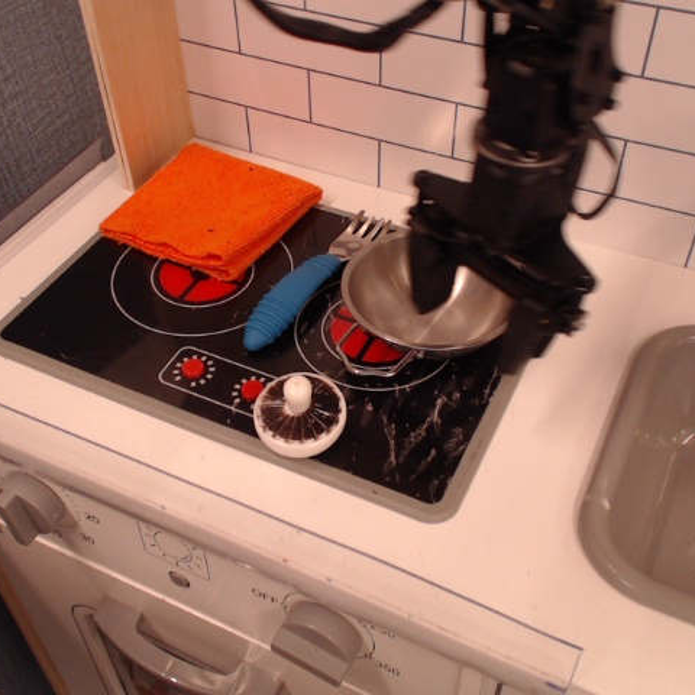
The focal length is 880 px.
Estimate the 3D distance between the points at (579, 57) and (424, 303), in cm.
16.0
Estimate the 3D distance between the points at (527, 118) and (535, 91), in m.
0.011
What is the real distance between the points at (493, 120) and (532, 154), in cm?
2.1
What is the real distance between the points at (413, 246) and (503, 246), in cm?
5.5
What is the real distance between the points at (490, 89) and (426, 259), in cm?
9.7
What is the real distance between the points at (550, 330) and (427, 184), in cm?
9.0
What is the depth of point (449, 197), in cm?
41.0
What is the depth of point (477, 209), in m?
0.387
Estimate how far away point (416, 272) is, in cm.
43.5
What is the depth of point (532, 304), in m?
0.384
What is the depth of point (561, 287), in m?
0.386
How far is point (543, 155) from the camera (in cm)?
35.6
